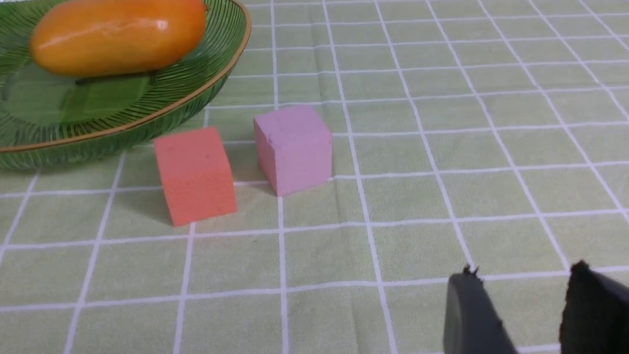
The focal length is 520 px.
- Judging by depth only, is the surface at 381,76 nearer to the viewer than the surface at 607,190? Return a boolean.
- false
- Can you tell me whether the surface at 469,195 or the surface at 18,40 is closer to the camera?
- the surface at 469,195
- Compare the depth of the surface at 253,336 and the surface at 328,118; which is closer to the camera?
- the surface at 253,336
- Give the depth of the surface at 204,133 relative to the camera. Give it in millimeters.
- approx. 292 millimetres
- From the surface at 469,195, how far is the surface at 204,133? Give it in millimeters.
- approx. 156 millimetres
